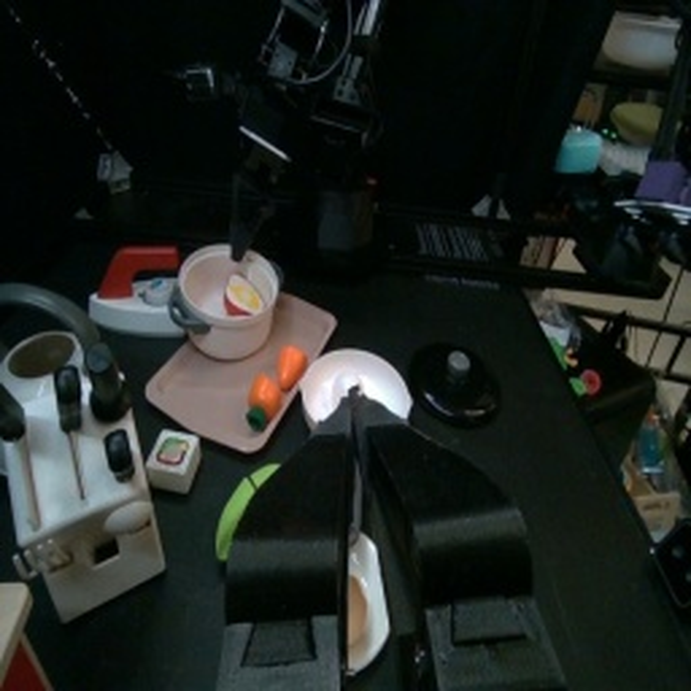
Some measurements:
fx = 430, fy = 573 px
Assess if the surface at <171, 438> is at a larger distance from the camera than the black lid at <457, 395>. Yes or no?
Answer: No
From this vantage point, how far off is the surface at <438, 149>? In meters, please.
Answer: 0.799 meters.
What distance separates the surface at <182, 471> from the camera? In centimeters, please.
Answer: Its depth is about 38.0 centimeters.
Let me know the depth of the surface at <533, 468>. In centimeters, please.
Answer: About 44.9 centimeters.
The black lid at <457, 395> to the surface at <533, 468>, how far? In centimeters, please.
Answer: Around 9.8 centimeters.
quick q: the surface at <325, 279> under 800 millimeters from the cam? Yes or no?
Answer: Yes
